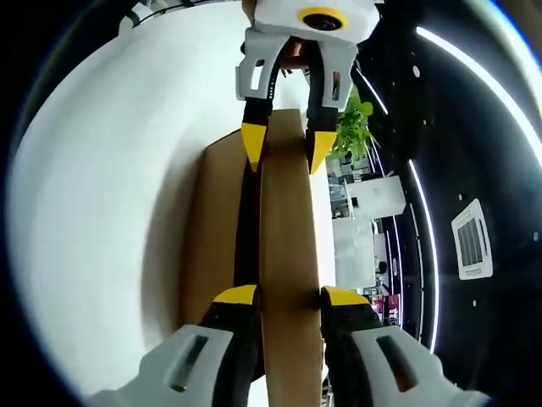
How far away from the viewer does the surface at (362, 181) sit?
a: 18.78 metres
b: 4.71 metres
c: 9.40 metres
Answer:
b
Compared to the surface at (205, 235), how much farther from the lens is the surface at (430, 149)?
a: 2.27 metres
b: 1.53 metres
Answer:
a
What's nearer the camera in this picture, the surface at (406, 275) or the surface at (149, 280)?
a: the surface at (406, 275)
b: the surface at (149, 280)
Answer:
b
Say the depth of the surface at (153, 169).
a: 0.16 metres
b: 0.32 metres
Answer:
a
